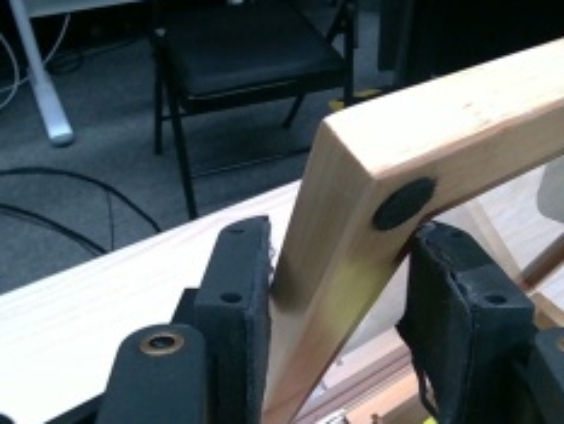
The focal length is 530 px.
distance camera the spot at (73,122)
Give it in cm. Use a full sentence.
The camera is separated from the spot at (73,122) by 174.9 centimeters.
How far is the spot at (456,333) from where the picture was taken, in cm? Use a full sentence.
Relative to the camera, the spot at (456,333) sits at a depth of 7.9 centimeters.
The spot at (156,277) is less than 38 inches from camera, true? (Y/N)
Y
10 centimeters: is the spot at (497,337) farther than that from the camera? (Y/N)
N
